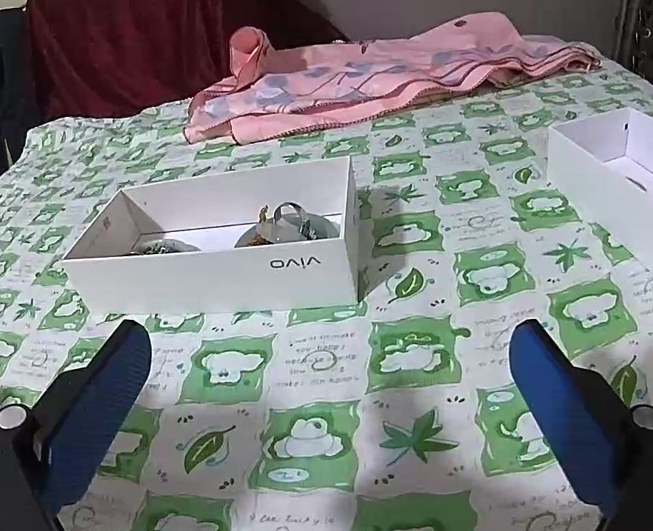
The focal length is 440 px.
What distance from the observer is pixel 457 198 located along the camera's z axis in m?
0.30

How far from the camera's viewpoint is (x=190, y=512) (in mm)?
156

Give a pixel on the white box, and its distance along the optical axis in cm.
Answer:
[218,266], 23.2 cm

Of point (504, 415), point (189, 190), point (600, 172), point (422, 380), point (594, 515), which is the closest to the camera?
point (594, 515)

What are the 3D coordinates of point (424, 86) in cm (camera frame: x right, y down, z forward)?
(10.5, -19.0, 43.3)

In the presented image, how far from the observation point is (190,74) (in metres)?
0.61

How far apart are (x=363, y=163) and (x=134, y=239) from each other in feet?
0.66

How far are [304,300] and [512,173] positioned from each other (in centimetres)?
18.9

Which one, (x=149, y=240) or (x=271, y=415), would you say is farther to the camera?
(x=149, y=240)

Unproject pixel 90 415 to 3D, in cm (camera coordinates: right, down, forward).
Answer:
(-4.7, 3.2, 7.7)

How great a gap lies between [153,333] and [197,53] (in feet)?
1.66

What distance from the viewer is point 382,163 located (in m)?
0.36

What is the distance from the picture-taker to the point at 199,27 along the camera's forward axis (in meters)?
0.57

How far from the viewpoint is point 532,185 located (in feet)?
0.95

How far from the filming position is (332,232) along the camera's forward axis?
28.1 centimetres

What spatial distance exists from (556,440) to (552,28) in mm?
866

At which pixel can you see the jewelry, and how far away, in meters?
(281, 222), 0.285 meters

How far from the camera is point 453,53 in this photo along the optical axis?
0.52m

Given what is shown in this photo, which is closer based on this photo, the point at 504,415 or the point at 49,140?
the point at 504,415
